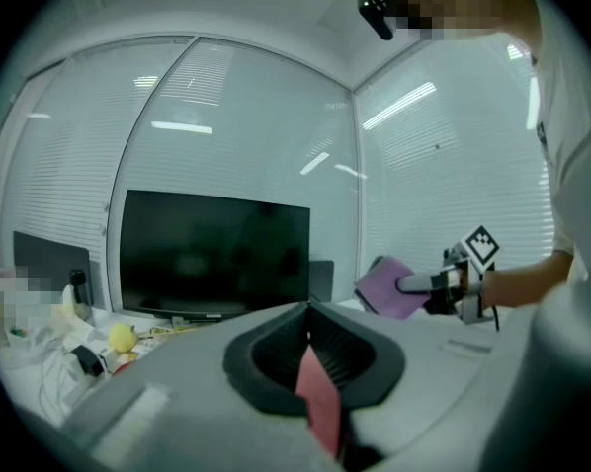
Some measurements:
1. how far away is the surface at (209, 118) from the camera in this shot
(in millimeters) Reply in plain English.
I'd say 548mm.
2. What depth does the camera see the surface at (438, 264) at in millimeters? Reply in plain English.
It's 509mm away.
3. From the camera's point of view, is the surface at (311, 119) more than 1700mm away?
No.
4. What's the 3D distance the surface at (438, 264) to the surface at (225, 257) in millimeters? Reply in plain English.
Estimated: 863mm.
